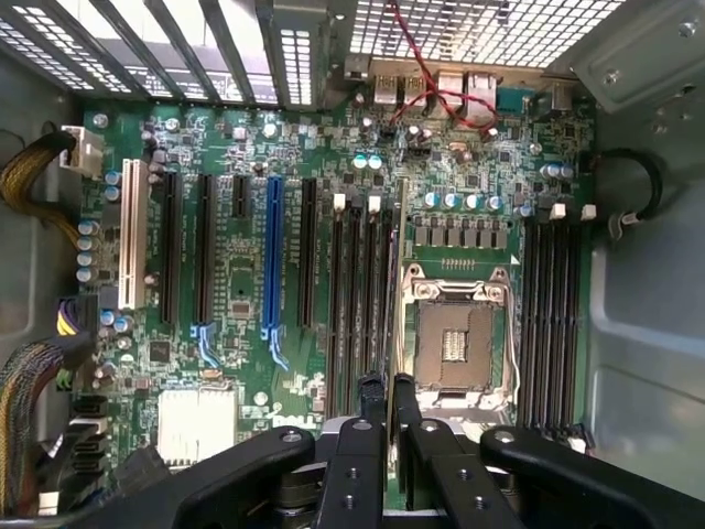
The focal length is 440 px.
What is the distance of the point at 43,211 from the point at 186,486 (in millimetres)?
206

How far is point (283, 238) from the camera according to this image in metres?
0.268

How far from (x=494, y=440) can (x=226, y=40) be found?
0.608 feet

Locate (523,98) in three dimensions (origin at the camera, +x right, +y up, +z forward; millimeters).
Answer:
(110, 109, 275)

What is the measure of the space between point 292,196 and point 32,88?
14.5 centimetres

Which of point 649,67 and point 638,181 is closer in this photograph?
point 649,67

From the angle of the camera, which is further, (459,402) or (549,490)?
(459,402)

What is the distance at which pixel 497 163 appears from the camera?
0.280m

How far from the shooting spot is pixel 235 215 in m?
0.257

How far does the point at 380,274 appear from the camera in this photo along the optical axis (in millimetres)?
271

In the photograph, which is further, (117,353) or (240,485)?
(117,353)

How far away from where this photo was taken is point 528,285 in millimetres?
277

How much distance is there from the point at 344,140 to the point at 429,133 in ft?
0.172

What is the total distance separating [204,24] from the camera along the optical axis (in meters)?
0.176

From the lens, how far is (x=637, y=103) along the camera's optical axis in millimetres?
216

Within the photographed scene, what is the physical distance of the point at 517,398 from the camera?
280 millimetres

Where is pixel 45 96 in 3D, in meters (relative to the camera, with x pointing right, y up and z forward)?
(-0.167, 0.094, 0.234)
